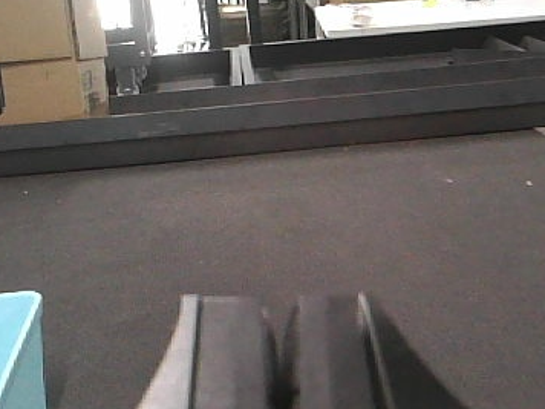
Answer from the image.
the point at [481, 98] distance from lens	106.8 cm
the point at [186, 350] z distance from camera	10.0 cm
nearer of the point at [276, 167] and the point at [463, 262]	the point at [463, 262]
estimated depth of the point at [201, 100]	124.5 cm
